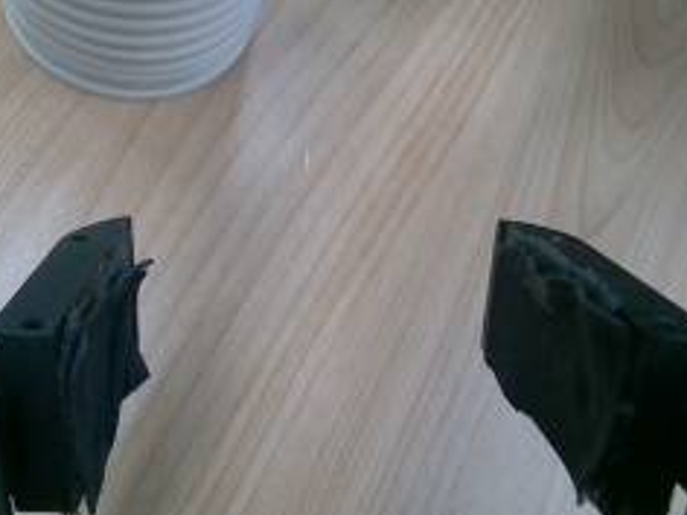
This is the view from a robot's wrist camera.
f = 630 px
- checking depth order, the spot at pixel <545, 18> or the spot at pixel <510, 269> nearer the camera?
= spot at pixel <510, 269>
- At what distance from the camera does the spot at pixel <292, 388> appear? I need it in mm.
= 150
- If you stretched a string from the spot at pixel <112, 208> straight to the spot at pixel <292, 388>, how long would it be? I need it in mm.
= 63
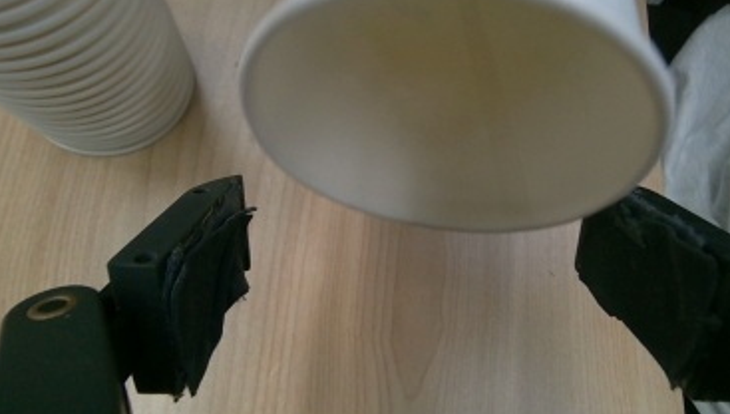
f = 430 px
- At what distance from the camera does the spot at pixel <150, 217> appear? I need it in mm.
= 183
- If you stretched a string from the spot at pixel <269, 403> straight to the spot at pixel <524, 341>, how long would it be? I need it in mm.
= 111
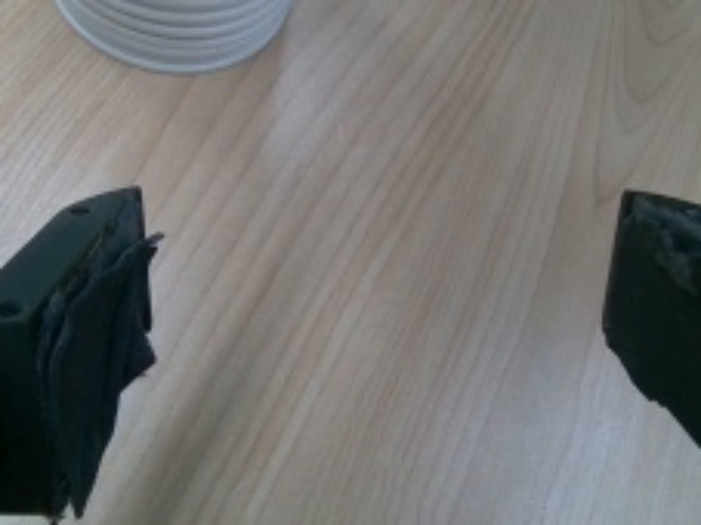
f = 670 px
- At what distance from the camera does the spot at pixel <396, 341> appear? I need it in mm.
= 175
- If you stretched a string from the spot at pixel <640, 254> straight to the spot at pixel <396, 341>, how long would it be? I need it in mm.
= 86
